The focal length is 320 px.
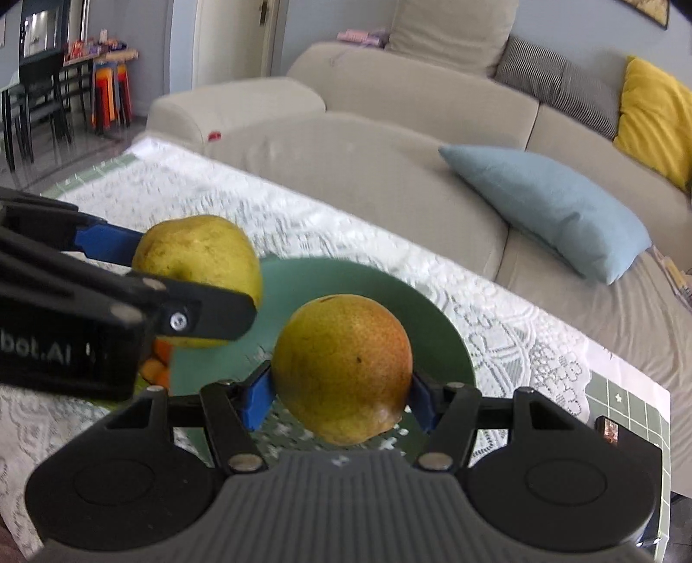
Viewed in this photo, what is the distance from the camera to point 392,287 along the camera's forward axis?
261 millimetres

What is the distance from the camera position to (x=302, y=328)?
0.380 feet

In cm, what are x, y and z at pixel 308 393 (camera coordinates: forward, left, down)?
(10.7, 1.1, 3.4)

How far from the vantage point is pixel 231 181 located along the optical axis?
1.738 feet

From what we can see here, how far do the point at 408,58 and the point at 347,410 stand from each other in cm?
128.2

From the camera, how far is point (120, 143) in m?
1.833

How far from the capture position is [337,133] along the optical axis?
2.505 ft

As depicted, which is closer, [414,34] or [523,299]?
[523,299]

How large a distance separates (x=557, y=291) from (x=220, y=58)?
2.795 meters

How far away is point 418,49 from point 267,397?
1.291m

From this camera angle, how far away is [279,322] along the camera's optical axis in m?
0.284

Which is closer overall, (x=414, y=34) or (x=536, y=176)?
(x=536, y=176)

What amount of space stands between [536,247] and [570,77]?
80.7 cm

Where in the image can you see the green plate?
[381,295]

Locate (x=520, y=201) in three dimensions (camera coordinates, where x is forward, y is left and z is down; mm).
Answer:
(523, -336, -169)

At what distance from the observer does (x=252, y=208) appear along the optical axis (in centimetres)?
46.8

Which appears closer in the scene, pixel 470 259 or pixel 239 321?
pixel 239 321

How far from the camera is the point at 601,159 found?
0.751m
